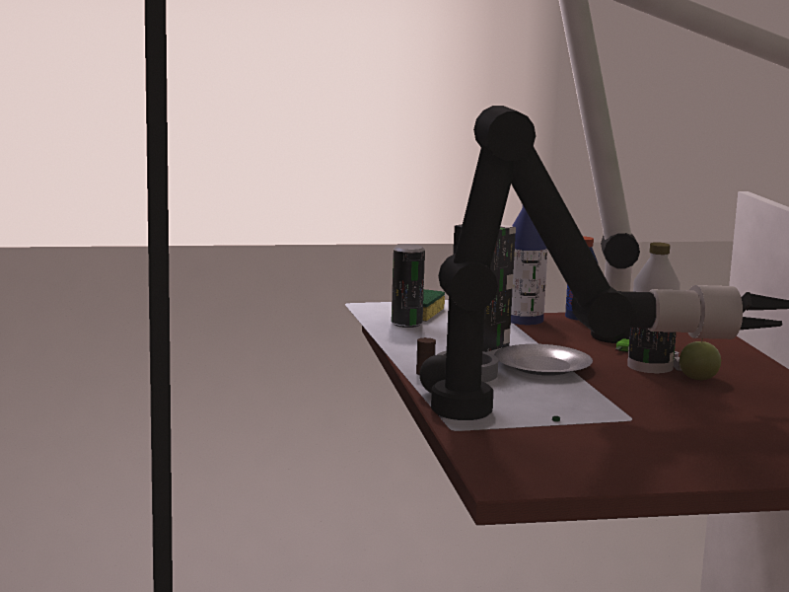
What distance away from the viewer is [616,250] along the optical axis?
2127mm

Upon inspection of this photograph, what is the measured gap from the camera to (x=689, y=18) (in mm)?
2052

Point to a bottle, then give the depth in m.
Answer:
(528, 272), 2.233 m

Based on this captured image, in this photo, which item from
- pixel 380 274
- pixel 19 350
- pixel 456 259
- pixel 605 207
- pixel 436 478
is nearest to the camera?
pixel 456 259

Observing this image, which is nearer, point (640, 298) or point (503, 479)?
point (503, 479)

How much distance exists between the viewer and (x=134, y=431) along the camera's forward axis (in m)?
3.905

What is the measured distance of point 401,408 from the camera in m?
4.179

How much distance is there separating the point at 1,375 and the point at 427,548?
186.7cm

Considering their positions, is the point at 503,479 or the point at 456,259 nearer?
the point at 503,479

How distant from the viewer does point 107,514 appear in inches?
130.63

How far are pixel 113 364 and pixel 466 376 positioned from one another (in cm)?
297.3

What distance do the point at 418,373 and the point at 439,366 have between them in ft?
0.392

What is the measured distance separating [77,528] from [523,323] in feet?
4.888

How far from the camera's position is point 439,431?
1.725 m

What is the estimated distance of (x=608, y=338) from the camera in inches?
84.98

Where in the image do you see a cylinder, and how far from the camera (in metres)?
(424, 351), 1.946 metres

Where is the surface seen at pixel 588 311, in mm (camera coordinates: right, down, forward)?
(262, 21, 1783)

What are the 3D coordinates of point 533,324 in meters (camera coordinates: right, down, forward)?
(0.237, 0.048, 2.258)

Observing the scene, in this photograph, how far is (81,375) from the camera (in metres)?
4.414
